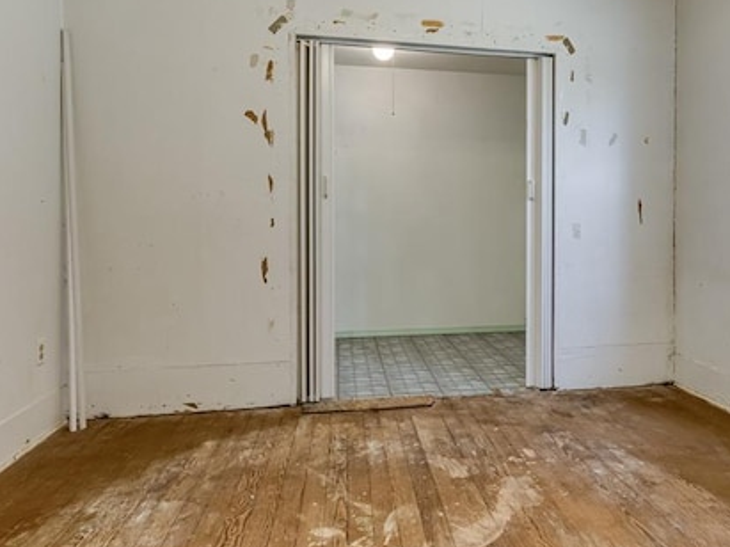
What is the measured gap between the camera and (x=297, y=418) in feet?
9.87

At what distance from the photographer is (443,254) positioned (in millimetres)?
5192

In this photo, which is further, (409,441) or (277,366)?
(277,366)

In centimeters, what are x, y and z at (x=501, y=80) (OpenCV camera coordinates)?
(141, -199, 504)

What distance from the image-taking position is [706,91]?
2.83 meters

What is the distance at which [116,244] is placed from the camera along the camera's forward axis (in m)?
3.05

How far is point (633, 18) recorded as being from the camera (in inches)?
121

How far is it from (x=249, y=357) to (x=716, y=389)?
276 centimetres

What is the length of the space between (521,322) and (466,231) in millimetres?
1109

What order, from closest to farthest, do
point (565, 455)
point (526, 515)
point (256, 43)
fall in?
point (526, 515) → point (565, 455) → point (256, 43)

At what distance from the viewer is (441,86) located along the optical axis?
16.4ft

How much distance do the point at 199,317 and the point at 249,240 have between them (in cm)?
51

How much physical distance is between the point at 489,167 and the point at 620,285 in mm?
2274

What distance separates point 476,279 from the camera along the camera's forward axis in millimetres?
5216

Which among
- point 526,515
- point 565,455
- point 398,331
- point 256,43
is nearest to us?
point 526,515

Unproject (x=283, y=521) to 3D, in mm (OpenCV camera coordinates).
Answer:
(-271, 868, 1968)

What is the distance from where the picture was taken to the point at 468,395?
327cm

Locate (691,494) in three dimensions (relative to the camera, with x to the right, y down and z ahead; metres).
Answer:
(1.29, 0.87, 1.94)

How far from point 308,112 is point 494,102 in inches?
107

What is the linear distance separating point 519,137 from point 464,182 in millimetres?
759

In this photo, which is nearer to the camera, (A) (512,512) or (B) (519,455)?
(A) (512,512)

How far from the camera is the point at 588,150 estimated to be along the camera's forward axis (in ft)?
10.3
